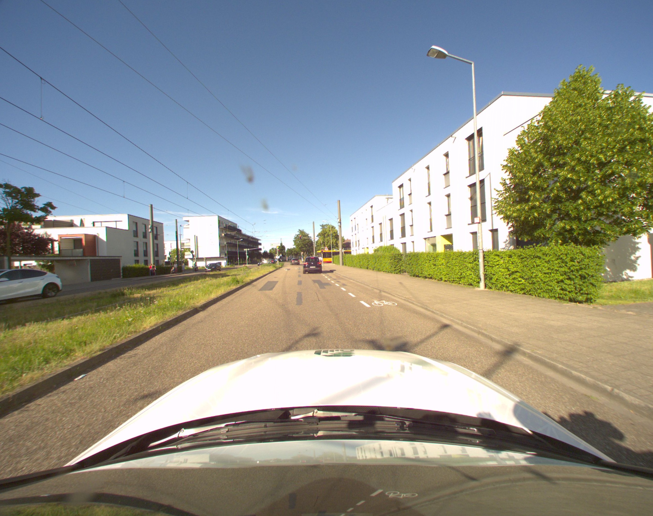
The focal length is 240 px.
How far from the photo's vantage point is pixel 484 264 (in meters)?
9.12

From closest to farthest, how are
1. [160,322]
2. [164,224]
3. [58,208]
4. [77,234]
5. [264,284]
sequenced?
1. [160,322]
2. [264,284]
3. [58,208]
4. [77,234]
5. [164,224]

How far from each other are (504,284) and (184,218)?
3481 inches

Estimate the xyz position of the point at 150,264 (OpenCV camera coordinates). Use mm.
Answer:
(-30071, 1232, 40638)

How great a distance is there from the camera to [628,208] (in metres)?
6.54

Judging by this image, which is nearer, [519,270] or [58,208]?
[519,270]

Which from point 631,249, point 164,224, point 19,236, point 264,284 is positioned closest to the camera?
point 631,249

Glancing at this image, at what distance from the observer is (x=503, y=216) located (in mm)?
8249

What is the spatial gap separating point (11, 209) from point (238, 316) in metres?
18.2

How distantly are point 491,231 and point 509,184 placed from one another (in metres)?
4.96

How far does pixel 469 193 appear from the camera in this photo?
14.8m

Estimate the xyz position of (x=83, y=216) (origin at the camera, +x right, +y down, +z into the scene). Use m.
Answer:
(-35.49, -5.72, 35.02)

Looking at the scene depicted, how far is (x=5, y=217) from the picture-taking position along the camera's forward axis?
44.3 feet

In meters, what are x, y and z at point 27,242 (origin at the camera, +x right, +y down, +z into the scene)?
(-30.92, -1.45, 24.85)

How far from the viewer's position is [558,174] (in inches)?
250

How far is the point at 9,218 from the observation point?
13457 mm

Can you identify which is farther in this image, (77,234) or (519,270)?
(77,234)

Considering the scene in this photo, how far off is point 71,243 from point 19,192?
22514 millimetres

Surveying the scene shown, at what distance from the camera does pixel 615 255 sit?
363 inches

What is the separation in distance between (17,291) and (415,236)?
24597 millimetres

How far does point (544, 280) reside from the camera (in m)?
6.92

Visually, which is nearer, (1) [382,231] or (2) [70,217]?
(1) [382,231]

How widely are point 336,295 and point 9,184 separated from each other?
69.0 feet
